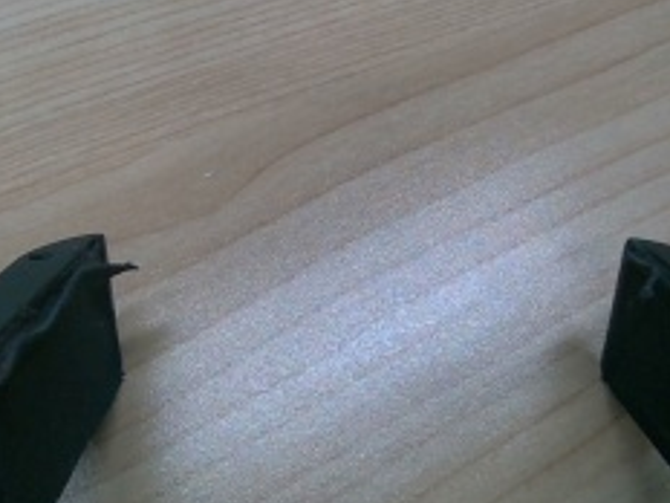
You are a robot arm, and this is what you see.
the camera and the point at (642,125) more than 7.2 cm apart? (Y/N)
Y
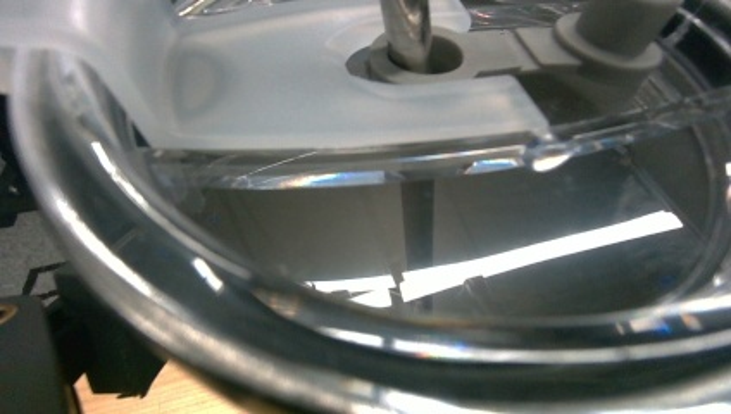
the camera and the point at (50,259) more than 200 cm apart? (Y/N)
N
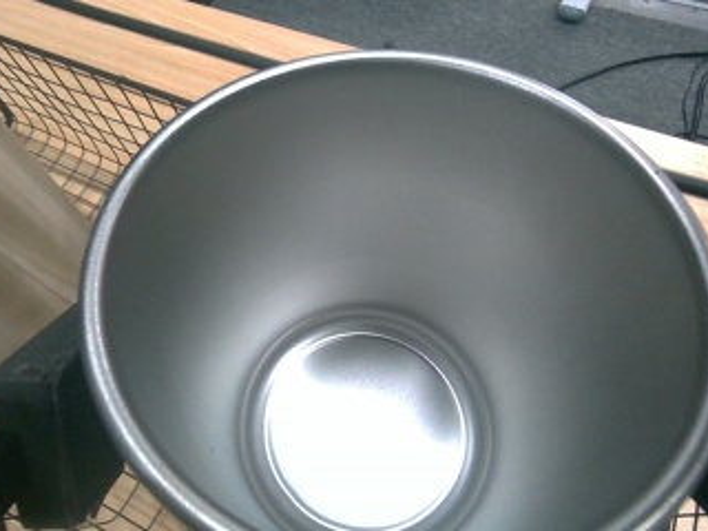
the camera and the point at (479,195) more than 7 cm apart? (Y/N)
Y
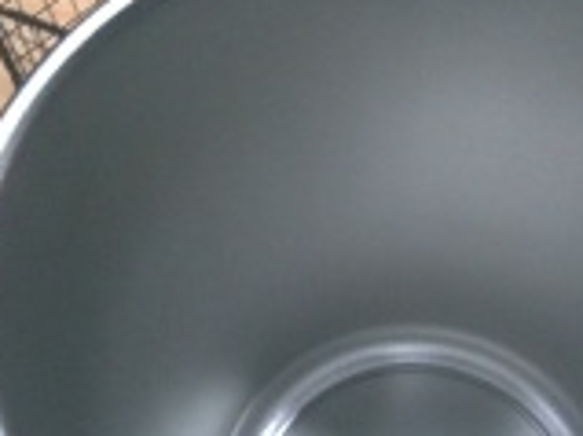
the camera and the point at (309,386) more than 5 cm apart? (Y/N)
Y
